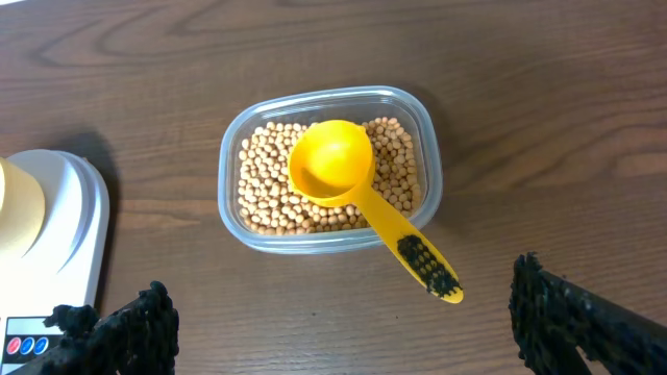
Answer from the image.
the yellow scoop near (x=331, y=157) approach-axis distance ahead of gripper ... 18.3 cm
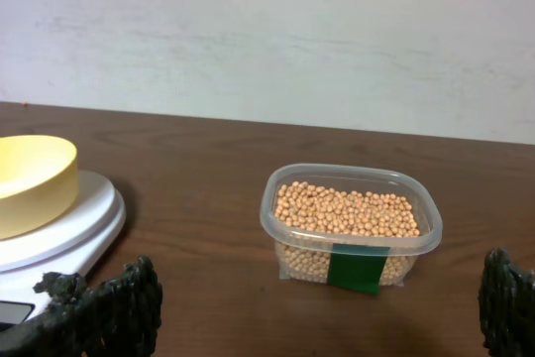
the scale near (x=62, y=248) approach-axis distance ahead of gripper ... 14.3 cm
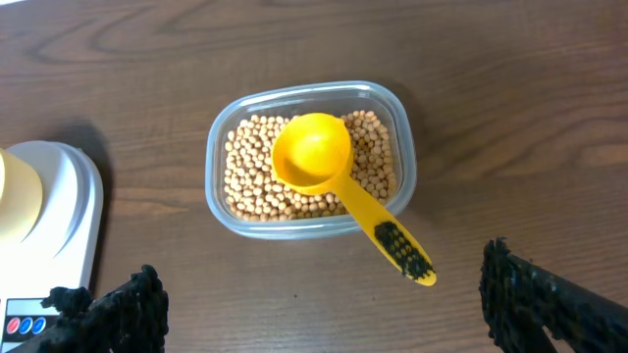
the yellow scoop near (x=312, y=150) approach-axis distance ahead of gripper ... 18.1 cm
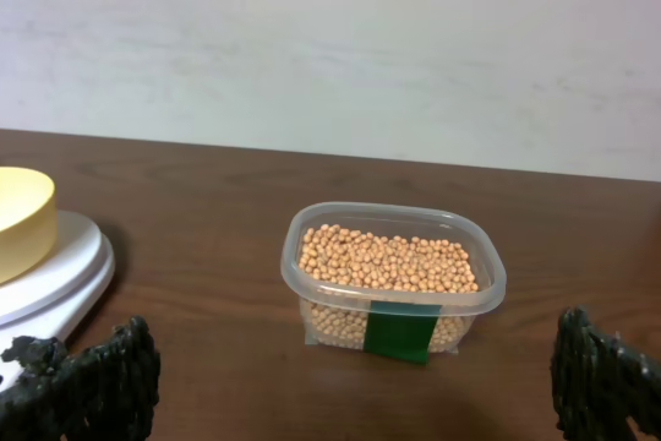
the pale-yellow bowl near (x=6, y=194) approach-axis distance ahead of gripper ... 22.2 cm
